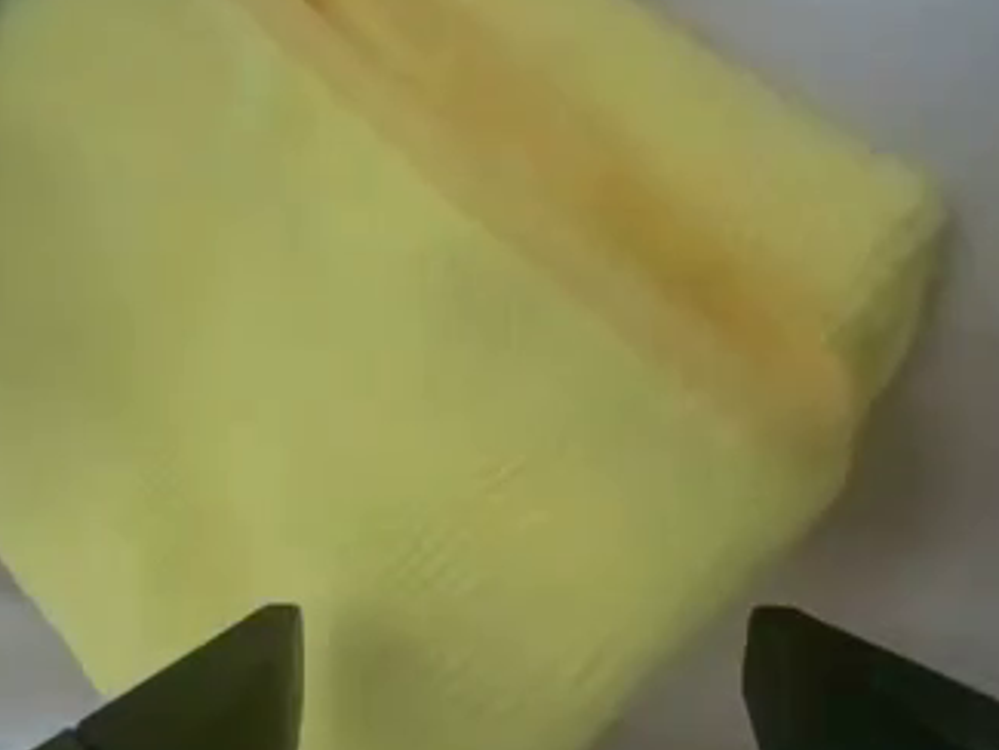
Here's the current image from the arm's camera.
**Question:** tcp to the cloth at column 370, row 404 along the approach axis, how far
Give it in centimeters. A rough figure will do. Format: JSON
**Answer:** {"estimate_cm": 4}

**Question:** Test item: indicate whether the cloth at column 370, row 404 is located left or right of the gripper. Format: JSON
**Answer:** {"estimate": "left"}

